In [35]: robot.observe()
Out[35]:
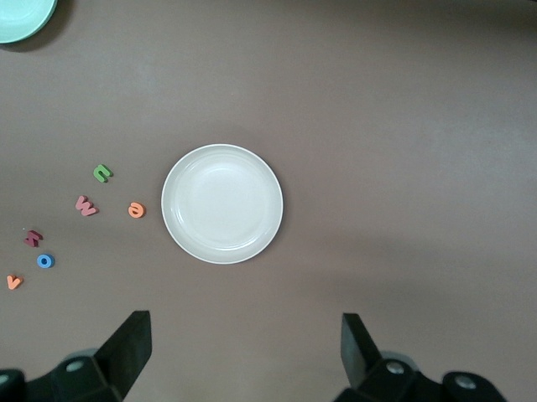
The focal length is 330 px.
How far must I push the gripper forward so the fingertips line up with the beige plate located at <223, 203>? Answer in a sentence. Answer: Moving straight along its axis, the tool tip reaches the level of the beige plate located at <223, 203> after 38.8 cm.
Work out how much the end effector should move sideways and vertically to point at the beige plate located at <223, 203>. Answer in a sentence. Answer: To aim the arm at the beige plate located at <223, 203>, jog it 6.5 cm left and 1.2 cm up.
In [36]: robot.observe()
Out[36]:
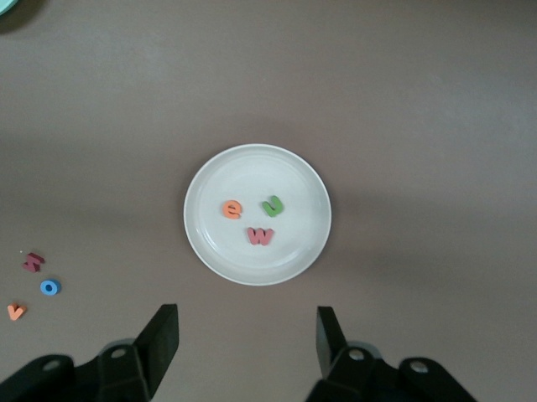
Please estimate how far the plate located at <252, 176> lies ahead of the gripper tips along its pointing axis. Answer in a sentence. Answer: Ignoring sideways offset, the plate located at <252, 176> is ahead of the fingertips along the approach axis by 28.9 cm.
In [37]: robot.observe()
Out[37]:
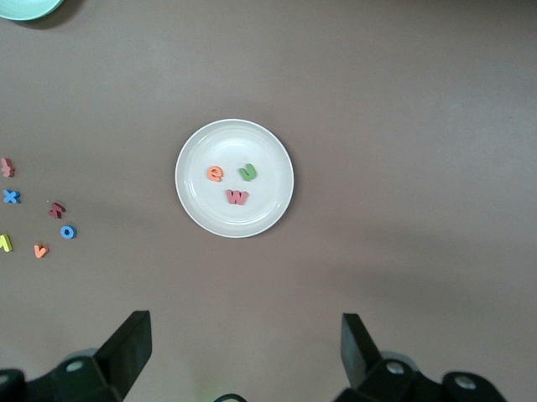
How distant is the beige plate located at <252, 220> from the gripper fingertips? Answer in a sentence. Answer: Distance from the claw tips to the beige plate located at <252, 220> is estimated at 40.5 cm.
